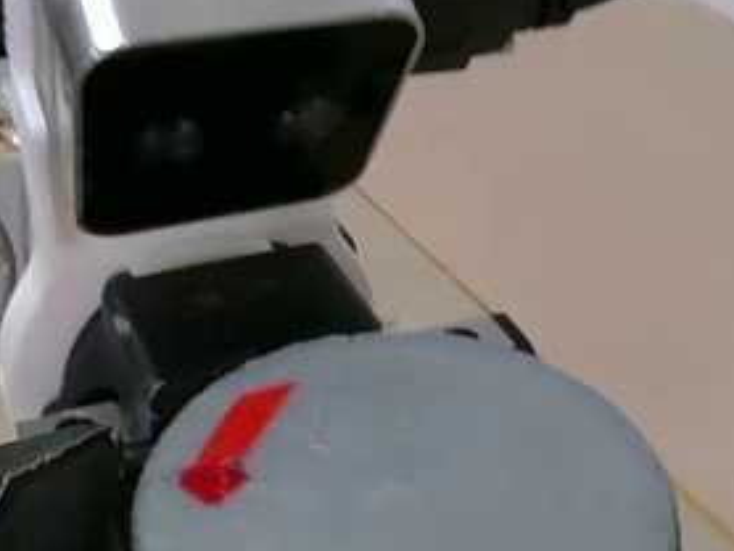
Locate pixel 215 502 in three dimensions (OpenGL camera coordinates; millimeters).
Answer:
(-13, -20, -90)

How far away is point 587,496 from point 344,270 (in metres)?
0.071

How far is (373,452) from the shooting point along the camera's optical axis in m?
0.095

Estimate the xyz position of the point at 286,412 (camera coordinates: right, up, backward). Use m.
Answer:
(-0.008, -0.013, -0.100)

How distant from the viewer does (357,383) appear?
0.103m

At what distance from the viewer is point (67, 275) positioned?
0.492 feet

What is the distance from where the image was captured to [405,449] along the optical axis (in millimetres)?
95

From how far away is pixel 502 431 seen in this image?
97 mm

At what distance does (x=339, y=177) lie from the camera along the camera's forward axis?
0.480 ft

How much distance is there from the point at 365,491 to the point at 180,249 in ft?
0.223

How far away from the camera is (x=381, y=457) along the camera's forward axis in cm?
9.4

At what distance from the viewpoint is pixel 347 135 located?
0.138m

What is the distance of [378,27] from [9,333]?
0.273 ft

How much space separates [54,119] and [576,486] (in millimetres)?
77

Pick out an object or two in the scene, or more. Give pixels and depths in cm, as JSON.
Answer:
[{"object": "lid", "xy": [400, 507], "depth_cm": 8.9}]
